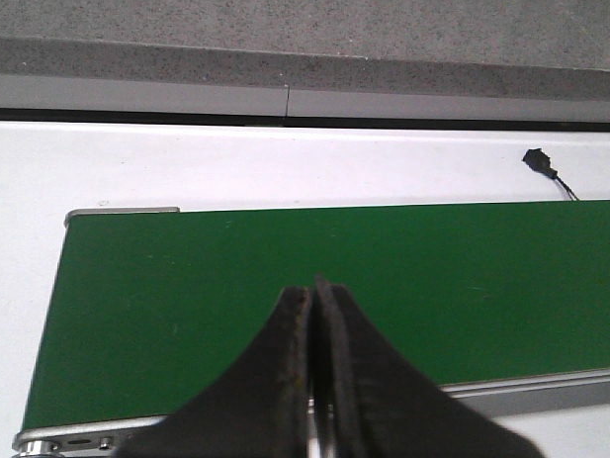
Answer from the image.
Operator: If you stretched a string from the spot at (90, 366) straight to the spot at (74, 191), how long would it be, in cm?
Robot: 22.3
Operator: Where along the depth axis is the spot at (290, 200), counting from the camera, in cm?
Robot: 48.5
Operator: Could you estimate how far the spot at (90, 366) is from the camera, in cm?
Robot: 28.8
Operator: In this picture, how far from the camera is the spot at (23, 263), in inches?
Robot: 15.8
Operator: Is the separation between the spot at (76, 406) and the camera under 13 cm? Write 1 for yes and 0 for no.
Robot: 0
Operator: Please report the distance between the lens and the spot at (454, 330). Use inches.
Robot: 13.1
